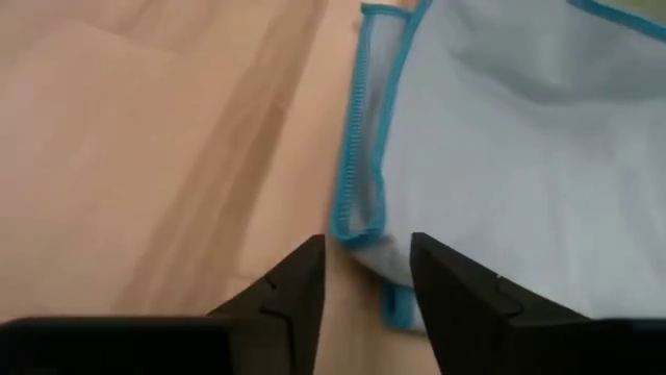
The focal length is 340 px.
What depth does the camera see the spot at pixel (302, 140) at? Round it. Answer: 0.14 m
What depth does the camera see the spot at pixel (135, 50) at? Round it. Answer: 0.13 m
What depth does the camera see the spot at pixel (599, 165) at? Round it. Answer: 0.19 m
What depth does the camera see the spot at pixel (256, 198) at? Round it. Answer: 0.12 m
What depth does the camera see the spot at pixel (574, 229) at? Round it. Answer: 0.16 m
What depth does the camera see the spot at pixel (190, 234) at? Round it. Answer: 0.11 m
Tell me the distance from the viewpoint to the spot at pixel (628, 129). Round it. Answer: 0.20 m
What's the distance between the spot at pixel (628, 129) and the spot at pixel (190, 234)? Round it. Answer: 0.25 m
